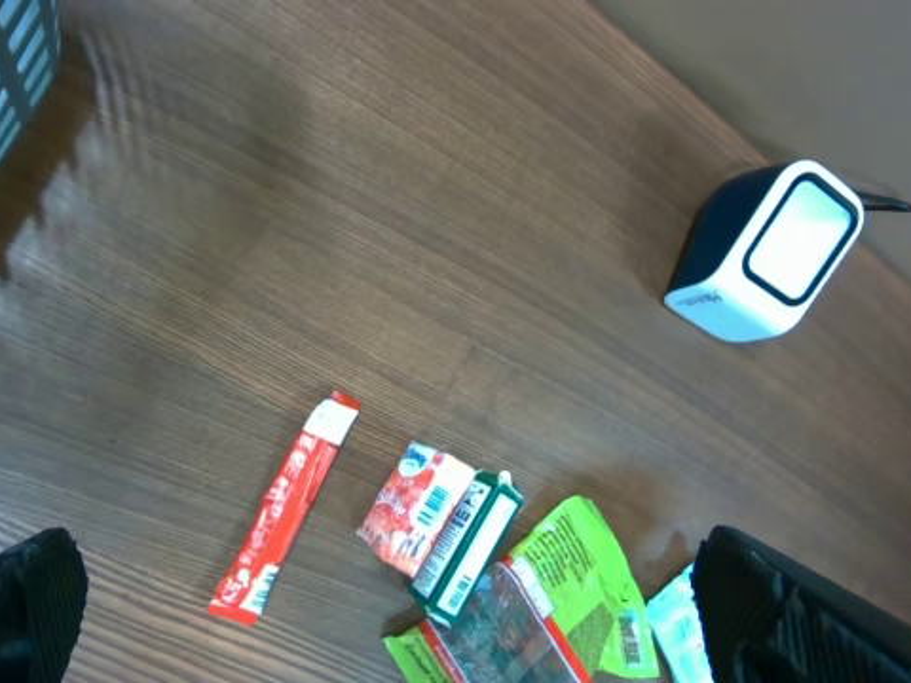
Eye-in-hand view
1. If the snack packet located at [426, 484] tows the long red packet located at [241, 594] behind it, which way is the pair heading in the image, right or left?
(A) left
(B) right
(B) right
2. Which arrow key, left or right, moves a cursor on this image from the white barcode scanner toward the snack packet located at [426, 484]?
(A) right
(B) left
(B) left
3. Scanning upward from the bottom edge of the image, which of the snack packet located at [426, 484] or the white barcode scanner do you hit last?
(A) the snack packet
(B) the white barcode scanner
(B) the white barcode scanner
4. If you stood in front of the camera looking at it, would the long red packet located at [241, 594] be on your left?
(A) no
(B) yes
(A) no
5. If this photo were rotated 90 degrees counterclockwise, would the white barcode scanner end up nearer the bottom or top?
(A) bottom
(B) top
(B) top
